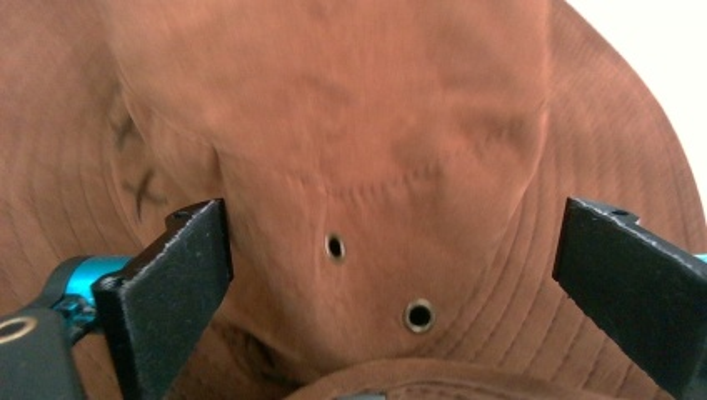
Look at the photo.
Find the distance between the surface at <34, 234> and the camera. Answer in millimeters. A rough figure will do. 122
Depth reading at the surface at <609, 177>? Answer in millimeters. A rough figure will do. 165
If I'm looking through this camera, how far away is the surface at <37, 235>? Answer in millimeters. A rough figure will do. 122
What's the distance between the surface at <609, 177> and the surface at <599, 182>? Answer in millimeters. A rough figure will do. 6
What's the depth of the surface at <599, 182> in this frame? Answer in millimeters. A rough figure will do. 163
